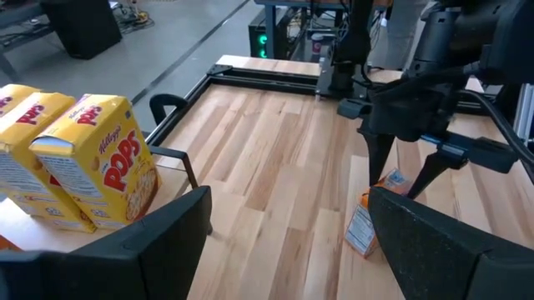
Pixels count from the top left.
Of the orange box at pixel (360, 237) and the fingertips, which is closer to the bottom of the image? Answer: The orange box at pixel (360, 237).
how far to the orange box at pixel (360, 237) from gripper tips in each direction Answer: Right 117mm, down 183mm, forward 215mm.
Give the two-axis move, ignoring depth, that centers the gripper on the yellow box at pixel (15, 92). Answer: Left 246mm, up 23mm.
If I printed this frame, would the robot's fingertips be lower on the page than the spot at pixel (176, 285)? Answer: No.
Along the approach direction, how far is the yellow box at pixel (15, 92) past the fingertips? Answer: Approx. 155mm.
